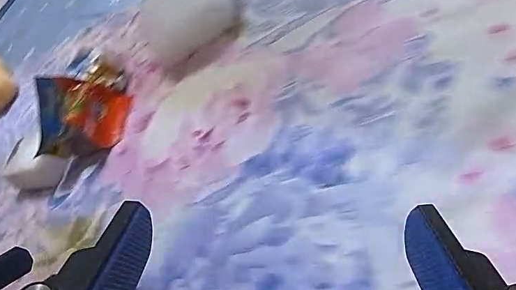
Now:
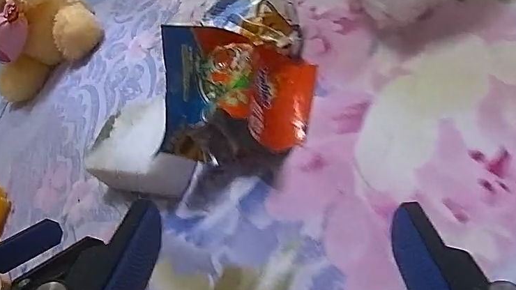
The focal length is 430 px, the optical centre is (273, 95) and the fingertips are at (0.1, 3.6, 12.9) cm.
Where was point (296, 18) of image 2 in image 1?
[123, 66]
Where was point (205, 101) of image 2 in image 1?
[62, 121]
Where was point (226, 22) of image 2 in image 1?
[77, 73]
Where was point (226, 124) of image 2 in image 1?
[79, 135]
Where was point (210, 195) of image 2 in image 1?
[74, 180]
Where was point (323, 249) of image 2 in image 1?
[121, 197]
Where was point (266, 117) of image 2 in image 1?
[98, 127]
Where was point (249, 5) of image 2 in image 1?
[91, 60]
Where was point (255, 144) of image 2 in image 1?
[93, 144]
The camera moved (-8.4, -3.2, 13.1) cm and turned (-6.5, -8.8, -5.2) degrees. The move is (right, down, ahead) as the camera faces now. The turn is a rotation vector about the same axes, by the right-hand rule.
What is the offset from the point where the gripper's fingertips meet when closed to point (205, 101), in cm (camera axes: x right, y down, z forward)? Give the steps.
In image 1: (62, 121)
Lens distortion: too large to triangulate
Depth ≈ 20.1 cm
Right of the camera = (x − centre x) × depth / focal length = (205 − 273) × 20.1 / 430 = -3.2 cm
Down from the camera = (y − centre y) × depth / focal length = (101 − 95) × 20.1 / 430 = 0.3 cm
Offset = (right, down, depth) − fingertips = (-3.2, 0.3, 20.1) − (0.1, 3.6, 12.9) = (-3.3, -3.3, 7.2) cm
Would closing now pinch that exact spot? no
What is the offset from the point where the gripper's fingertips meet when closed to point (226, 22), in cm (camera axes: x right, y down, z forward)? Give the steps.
In image 1: (77, 73)
Lens distortion: too large to triangulate
Depth ≈ 23.0 cm
Right of the camera = (x − centre x) × depth / focal length = (226 − 273) × 23.0 / 430 = -2.5 cm
Down from the camera = (y − centre y) × depth / focal length = (22 − 95) × 23.0 / 430 = -3.9 cm
Offset = (right, down, depth) − fingertips = (-2.5, -3.9, 23.0) − (0.1, 3.6, 12.9) = (-2.6, -7.5, 10.1) cm
Would closing now pinch that exact spot? no
